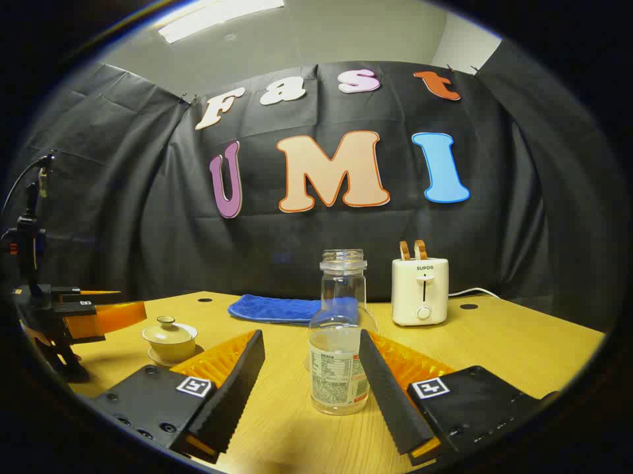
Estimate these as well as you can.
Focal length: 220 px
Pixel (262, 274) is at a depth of 76.7 centimeters.
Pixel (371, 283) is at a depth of 65.7 centimeters.
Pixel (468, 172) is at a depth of 55.6 centimeters.
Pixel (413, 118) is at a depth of 62.3 centimeters.
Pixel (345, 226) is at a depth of 67.9 centimeters.
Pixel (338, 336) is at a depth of 14.7 centimeters.
